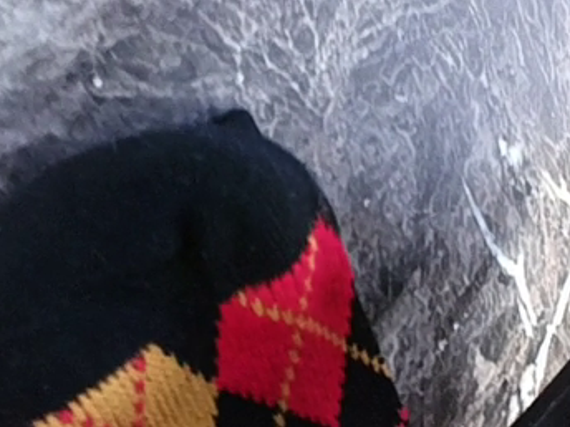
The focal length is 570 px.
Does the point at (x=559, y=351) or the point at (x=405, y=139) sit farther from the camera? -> The point at (x=559, y=351)
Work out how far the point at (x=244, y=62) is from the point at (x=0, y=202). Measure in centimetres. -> 6.1 cm
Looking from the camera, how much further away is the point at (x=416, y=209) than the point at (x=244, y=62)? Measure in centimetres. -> 3.4 cm
